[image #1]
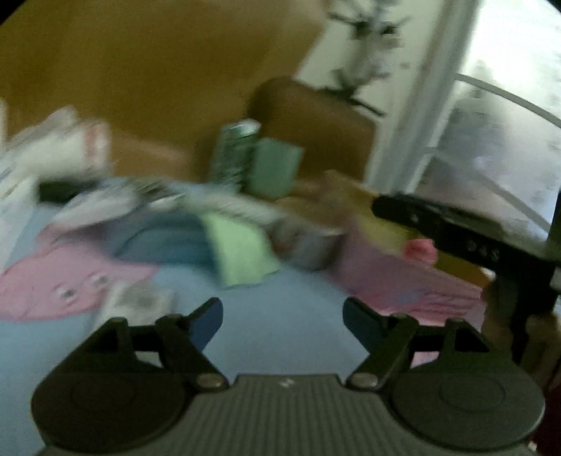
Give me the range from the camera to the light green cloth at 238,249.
23.5 centimeters

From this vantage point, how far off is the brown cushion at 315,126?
50.4 centimeters

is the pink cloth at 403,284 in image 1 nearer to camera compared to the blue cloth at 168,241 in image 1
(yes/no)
no

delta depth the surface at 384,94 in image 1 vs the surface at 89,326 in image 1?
45.4 centimeters

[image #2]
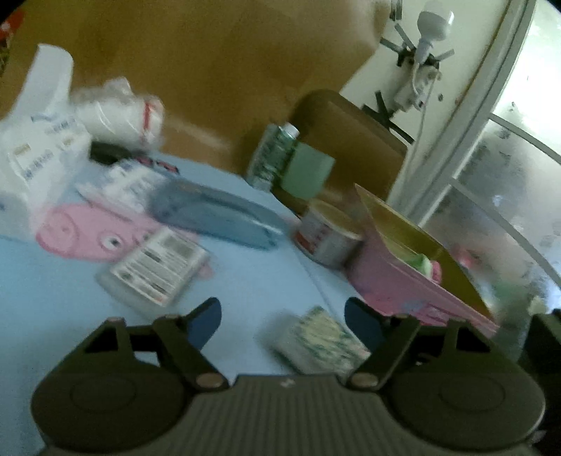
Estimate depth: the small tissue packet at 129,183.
22.7 centimeters

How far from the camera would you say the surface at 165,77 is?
34.2 centimeters

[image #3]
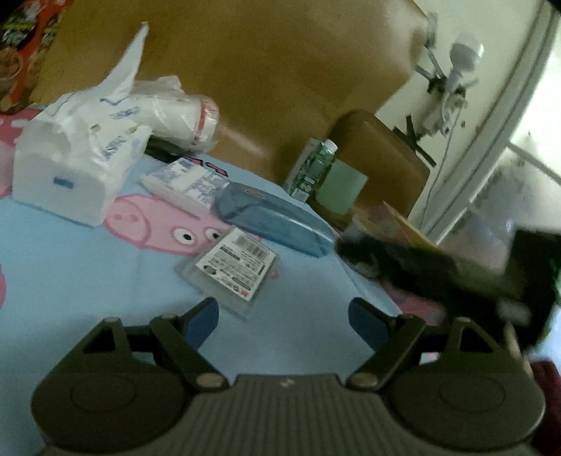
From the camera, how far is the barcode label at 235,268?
19.1 centimeters

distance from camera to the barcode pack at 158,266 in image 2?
17.3 centimeters

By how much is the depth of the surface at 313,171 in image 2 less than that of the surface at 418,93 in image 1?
13.2 centimeters

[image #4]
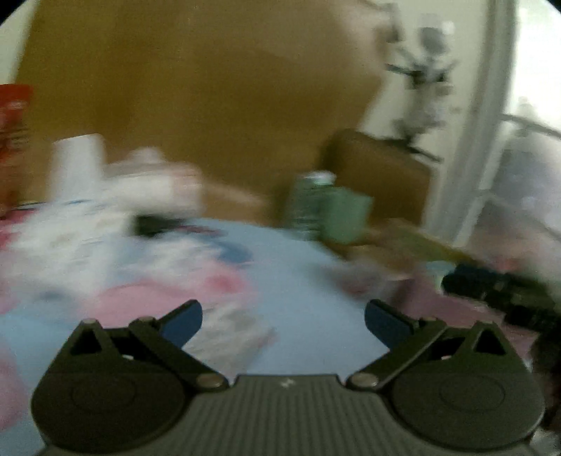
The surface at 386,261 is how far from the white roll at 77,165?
37.1 centimeters

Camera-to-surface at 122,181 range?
29.5 centimeters

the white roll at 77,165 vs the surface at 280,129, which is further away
the surface at 280,129

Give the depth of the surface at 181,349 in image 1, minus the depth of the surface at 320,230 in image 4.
-45.1 centimeters

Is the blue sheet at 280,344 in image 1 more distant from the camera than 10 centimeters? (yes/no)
yes

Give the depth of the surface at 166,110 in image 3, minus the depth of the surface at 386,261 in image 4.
-5.6 centimeters

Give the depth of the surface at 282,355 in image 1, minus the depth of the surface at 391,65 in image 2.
-29.3 centimeters

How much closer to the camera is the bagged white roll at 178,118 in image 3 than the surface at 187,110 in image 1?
8.2 centimeters

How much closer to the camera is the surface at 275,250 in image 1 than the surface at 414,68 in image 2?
11.3 centimeters

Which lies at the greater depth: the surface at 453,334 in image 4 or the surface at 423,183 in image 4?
the surface at 423,183 in image 4

